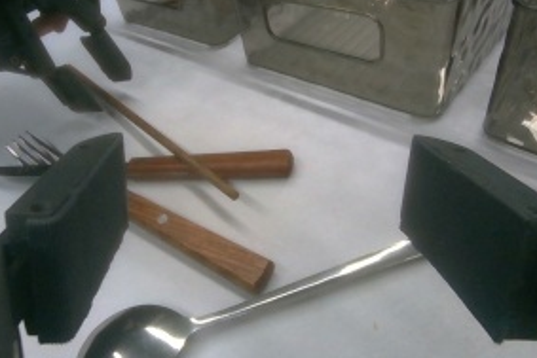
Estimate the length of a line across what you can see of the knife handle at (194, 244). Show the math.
Actual size: about 1.4 cm
Edges: (189, 254), (203, 227)
Apparent size = sqrt((203 - 189)^2 + (254 - 227)^2) = 30 px
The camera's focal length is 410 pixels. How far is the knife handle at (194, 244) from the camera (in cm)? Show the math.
Depth = focal length * actual size / apparent size = 410 * 1.4 / 30 = 19.1 cm
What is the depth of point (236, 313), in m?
0.18
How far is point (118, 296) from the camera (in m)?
0.20
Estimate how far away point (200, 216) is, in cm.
22.3
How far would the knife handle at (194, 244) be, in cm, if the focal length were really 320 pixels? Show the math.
Depth = focal length * actual size / apparent size = 320 * 1.4 / 30 = 14.9 cm
